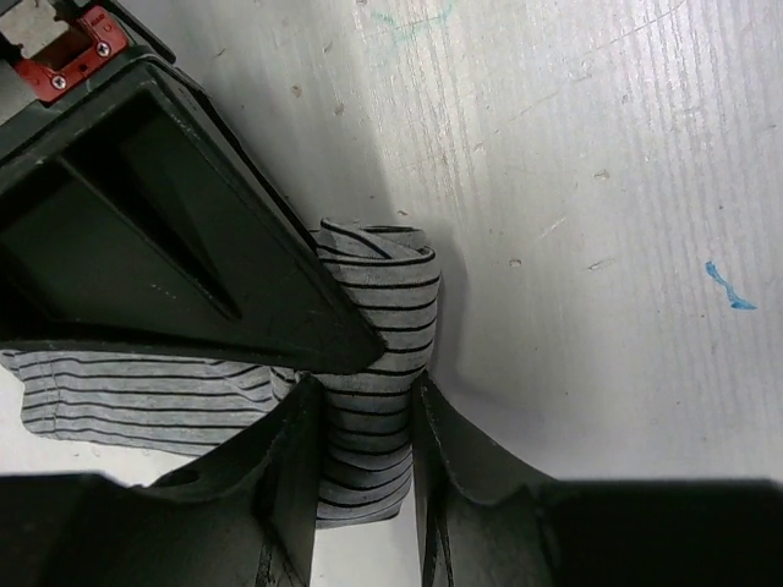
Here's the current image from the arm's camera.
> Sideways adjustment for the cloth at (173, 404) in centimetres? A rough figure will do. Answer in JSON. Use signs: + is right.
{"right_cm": -8}
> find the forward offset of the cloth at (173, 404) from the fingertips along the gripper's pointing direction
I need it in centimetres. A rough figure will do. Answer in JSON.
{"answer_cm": 1}
